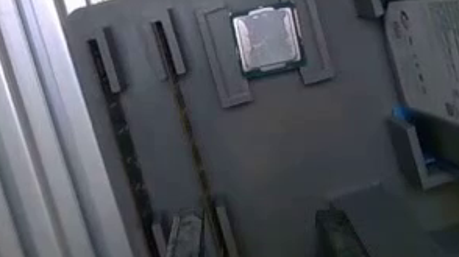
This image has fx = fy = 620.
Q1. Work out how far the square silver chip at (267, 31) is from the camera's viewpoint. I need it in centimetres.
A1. 33.5 cm

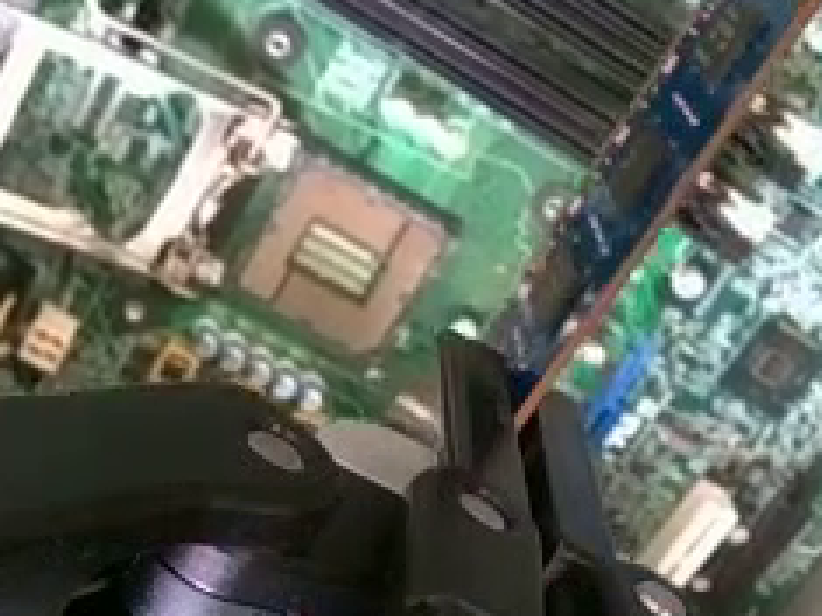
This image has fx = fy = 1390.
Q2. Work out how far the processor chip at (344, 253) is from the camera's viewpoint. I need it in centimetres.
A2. 33.5 cm

